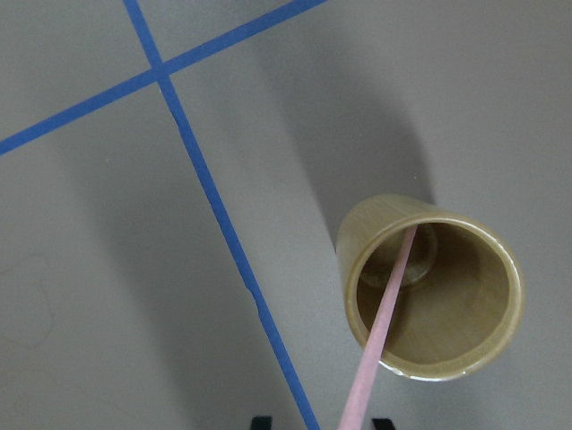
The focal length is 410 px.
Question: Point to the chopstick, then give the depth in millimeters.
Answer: (387, 310), 213 millimeters

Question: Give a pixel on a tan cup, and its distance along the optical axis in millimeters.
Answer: (353, 243), 220 millimeters

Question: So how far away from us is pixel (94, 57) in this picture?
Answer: 319 millimeters

